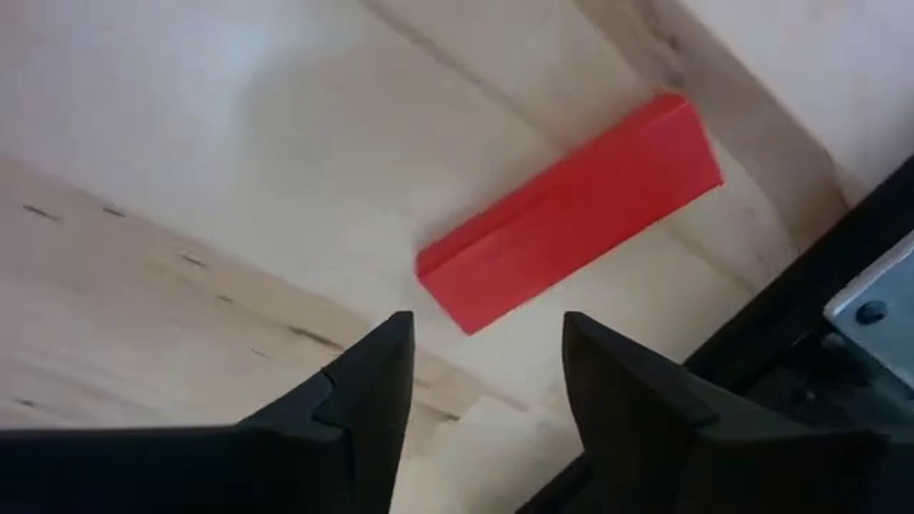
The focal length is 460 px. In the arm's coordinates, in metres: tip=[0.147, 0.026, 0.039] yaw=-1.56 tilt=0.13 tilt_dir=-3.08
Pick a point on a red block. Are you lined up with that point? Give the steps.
Red block: at (573, 212)
Where the gripper would land: (488, 259)
Offset right in the image ≈ 0.025 m
Offset up in the image ≈ 0.015 m
Image right, in the arm's axes = (cos(yaw), sin(yaw)) = (cos(-1.56), sin(-1.56)) = (0.011, -1.000)
Image up, in the arm's axes = (-sin(yaw), cos(yaw)) = (1.000, 0.011)
Move = offset right × image right + offset up × image up = 0.025 × (0.011, -1.000) + 0.015 × (1.000, 0.011) = (0.015, -0.025) m
New position = tip + move = (0.147, 0.026) + (0.015, -0.025) = (0.162, 0.001) m
Length of the move = √(0.015² + (-0.025)²) = 0.029 m
Lined up (within 0.02 m)? 0.029 ≥ 0.02, so no
